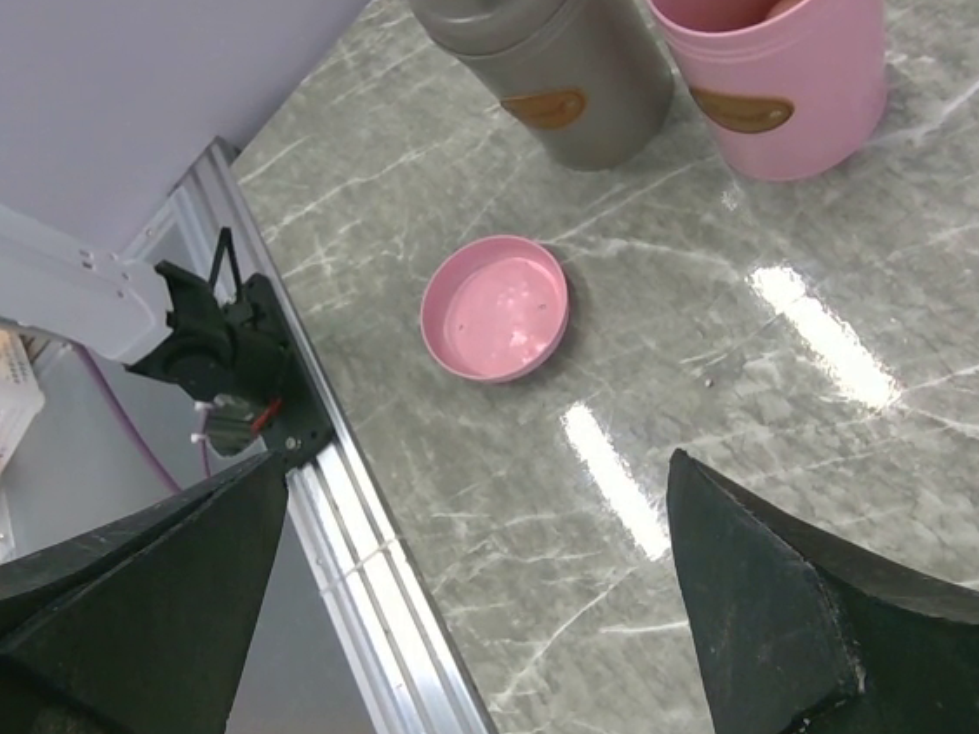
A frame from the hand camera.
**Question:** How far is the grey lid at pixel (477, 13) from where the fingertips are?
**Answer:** Around 12.4 inches, I'd say.

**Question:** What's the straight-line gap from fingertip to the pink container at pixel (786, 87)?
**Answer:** About 11.6 inches straight-line.

